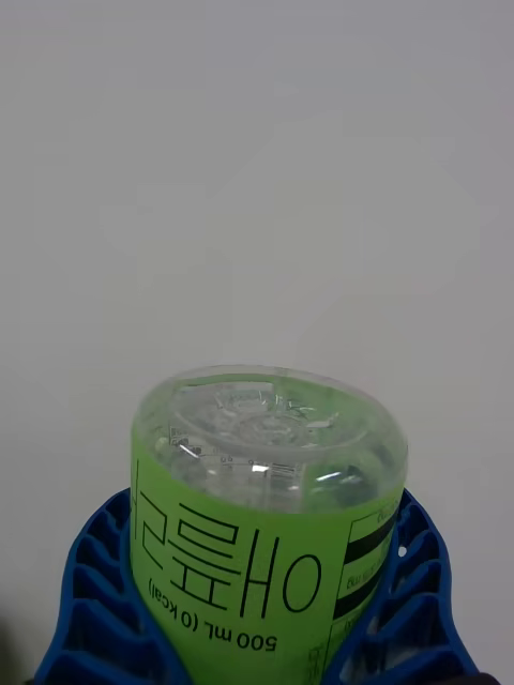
The distance between the lens and the point at (479, 543) is 0.221 m.
The point at (132, 404) sits 0.250 m from the camera.
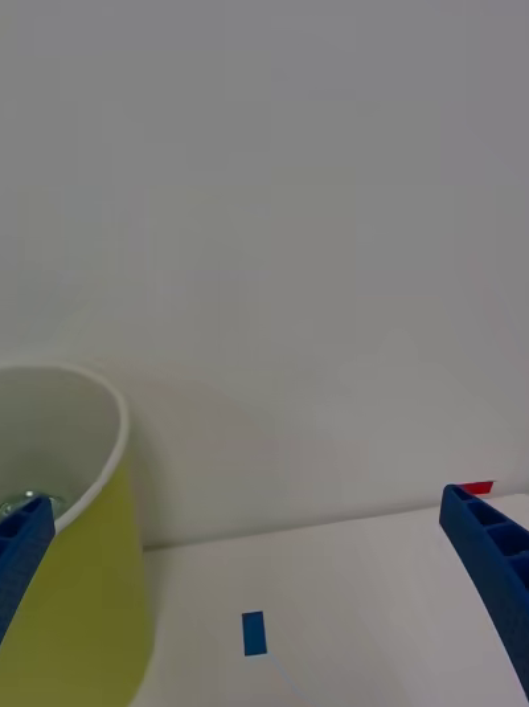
The distance between the lens and the point at (458, 270) is 0.414 m.
The point at (244, 49) sits 0.314 m from the camera.
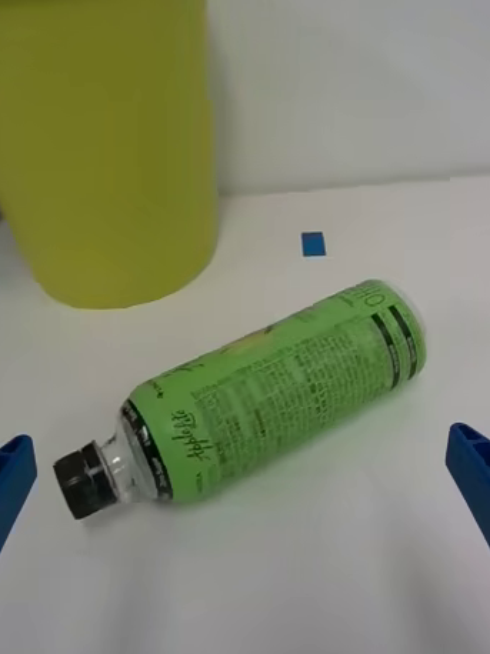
The distance between the lens and the point at (312, 427) is 0.298 m.
The point at (439, 304) sits 0.405 m from the camera.
